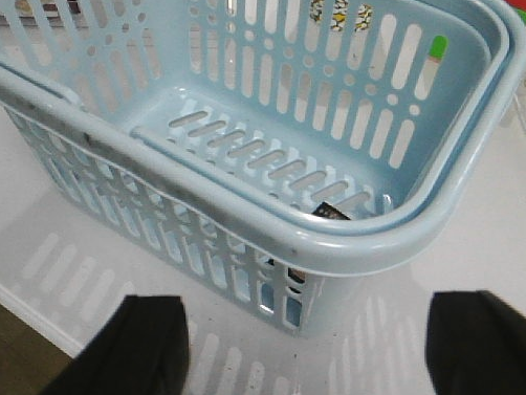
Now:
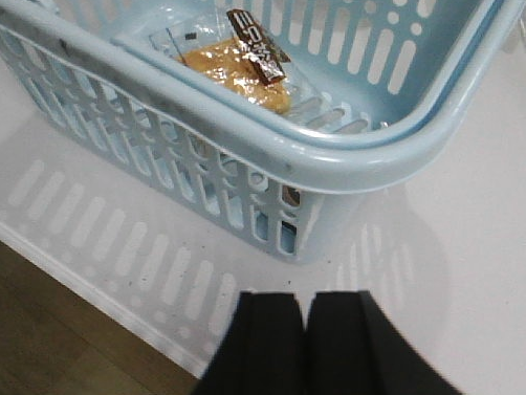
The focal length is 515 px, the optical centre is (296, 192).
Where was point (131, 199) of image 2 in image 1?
[141, 271]
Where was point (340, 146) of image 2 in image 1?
[343, 232]
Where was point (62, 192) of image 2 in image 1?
[74, 265]
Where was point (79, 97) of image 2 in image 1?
[95, 177]
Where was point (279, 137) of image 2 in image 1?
[286, 224]
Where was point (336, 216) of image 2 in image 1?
[341, 292]
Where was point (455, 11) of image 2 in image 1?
[450, 94]
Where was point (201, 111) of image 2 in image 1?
[213, 200]
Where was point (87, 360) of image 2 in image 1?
out of view
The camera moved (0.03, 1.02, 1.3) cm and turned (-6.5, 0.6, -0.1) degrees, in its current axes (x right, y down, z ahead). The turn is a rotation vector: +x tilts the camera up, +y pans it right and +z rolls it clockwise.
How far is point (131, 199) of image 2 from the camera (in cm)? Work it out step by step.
Same point in image 1: (141, 271)
Lens distortion: small
Corrected for the turn = (141, 271) rotated by (6.5, -0.6, 0.1) degrees = (137, 212)
Parallax in y = 212 - 199 = 13 px
Pixels from centre = 212 - 192 = 20 px
Depth = (focal length * move down - pixels from centre * move ahead) / parallax = (515 * 1.02 - 20 * 1.3) / 13 = (525.3 - 26) / 13 = 499.3 / 13 = 38.4 cm
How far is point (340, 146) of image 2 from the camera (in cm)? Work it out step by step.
Same point in image 1: (343, 232)
Lens distortion: small
Corrected for the turn = (343, 232) rotated by (6.5, -0.6, 0.1) degrees = (337, 174)
Parallax in y = 174 - 146 = 28 px
Pixels from centre = 174 - 192 = -18 px
Depth = (focal length * move down - pixels from centre * move ahead) / parallax = (515 * 1.02 - (-18) * 1.3) / 28 = (525.3 - (-23.4)) / 28 = 548.7 / 28 = 19.6 cm
